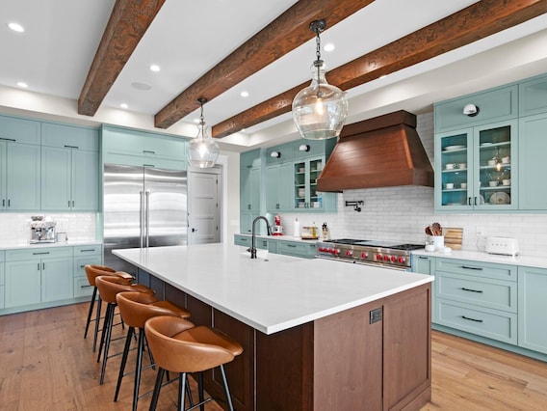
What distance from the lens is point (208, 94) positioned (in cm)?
371

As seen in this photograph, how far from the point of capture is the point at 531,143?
310 cm

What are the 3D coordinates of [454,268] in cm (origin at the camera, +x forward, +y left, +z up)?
(344, -192, -67)

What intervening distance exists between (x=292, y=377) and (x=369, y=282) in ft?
2.53

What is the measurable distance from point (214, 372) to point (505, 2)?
3.22m

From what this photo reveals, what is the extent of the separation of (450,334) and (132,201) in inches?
185

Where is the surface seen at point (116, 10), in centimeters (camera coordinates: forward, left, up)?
(244, 118, 146)

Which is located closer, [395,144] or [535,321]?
[535,321]

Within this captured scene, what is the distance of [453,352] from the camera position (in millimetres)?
3075

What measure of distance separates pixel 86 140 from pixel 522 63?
18.2 feet

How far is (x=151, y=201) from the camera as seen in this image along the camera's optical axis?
5.32 meters

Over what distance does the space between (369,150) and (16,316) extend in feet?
16.6

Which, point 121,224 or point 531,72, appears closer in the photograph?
point 531,72

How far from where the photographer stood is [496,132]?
3389mm

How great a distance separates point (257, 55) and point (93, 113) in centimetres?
293

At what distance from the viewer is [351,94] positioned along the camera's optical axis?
4163 millimetres

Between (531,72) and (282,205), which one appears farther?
(282,205)

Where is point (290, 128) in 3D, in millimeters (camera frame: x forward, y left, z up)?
(5384, -279, 1269)

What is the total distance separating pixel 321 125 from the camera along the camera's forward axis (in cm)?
229

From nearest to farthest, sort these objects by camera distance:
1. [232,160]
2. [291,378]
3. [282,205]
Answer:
[291,378] < [282,205] < [232,160]

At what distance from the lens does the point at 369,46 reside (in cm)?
300

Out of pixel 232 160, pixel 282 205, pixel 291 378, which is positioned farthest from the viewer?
pixel 232 160

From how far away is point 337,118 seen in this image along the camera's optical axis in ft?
7.45
